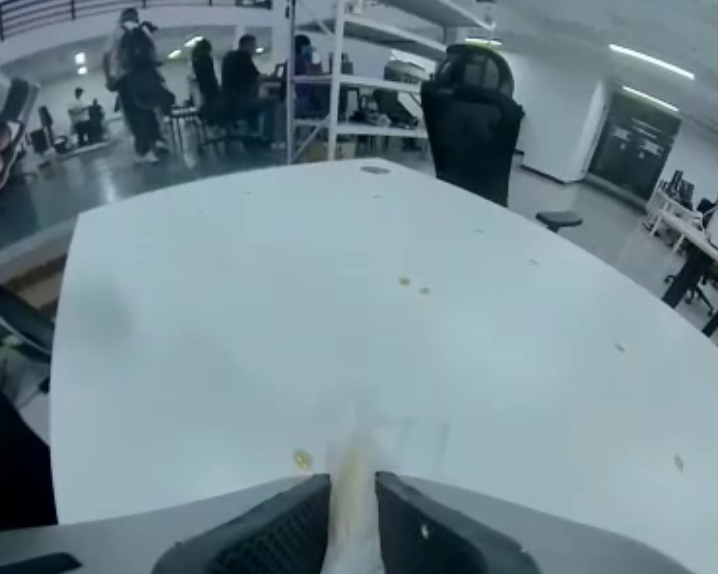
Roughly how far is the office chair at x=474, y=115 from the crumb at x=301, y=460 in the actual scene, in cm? 101.9 centimeters
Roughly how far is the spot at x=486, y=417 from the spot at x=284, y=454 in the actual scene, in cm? 11.2 centimeters
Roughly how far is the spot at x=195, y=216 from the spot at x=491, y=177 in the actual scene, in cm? 88.9 centimeters
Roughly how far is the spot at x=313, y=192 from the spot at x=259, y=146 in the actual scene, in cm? 342.0 centimeters
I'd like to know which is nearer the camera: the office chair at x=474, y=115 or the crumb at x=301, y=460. the crumb
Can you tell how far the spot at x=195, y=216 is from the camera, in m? 0.341 meters
